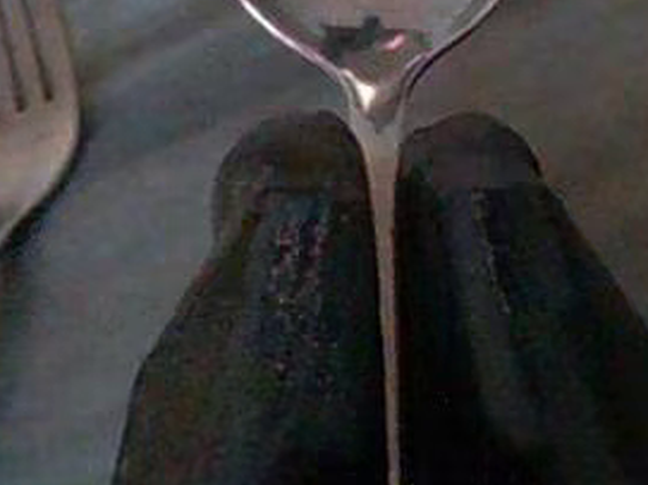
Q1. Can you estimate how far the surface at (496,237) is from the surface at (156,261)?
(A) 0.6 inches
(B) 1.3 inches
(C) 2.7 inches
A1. (C) 2.7 inches

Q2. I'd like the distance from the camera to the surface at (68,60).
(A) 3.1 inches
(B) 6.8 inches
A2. (B) 6.8 inches

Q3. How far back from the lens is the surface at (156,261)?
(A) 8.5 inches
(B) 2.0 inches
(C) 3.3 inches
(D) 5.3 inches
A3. (D) 5.3 inches

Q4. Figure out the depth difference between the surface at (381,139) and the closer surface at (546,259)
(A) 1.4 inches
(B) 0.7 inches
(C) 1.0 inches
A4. (A) 1.4 inches

